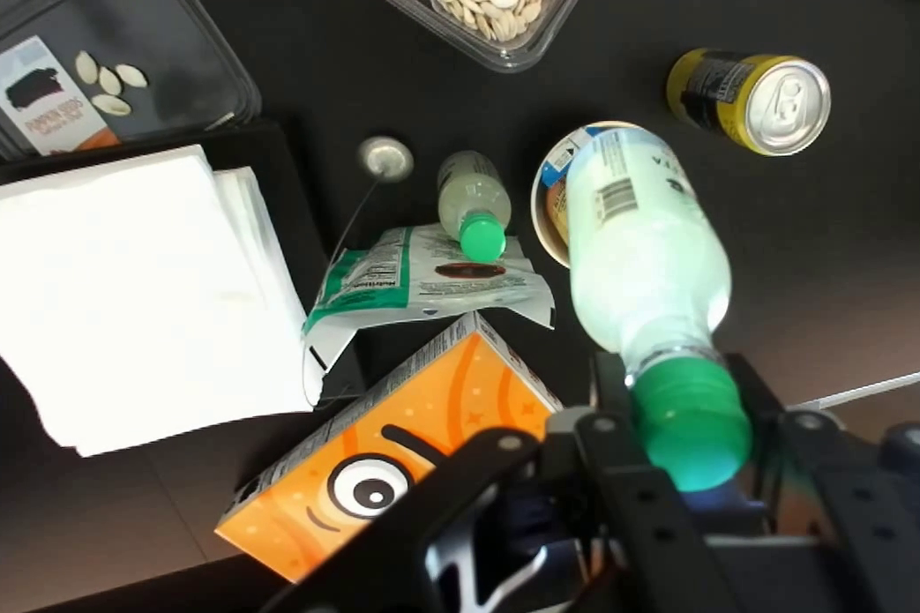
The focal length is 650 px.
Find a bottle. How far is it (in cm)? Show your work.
Position in the image: (652, 276)
Edges: (596, 341), (729, 273)
Size in pixels = √((729 - 596)² + (341 - 273)²) = 149 px
True size ≈ 4.6 cm
Depth = focal length × true size / size in pixels = 650 × 4.6 / 149 = 20.1 cm
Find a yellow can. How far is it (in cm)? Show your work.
Position in the image: (753, 98)
Edges: (744, 145), (751, 56)
Size in pixels = √((751 - 744)² + (145 - 56)²) = 89 px
True size ≈ 5.4 cm
Depth = focal length × true size / size in pixels = 650 × 5.4 / 89 = 39.4 cm
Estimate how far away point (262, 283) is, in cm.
42.6
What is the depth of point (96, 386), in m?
0.432
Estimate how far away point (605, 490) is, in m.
0.099
